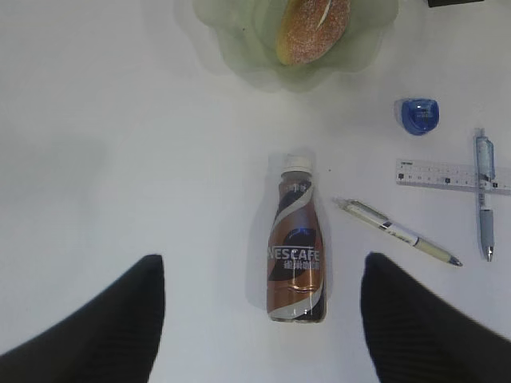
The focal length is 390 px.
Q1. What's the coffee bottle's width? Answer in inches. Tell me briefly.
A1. The coffee bottle: about 2.1 inches.

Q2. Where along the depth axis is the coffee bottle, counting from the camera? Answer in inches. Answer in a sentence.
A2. Its depth is about 14.7 inches.

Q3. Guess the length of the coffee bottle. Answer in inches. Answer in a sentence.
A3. I'd say 6.4 inches.

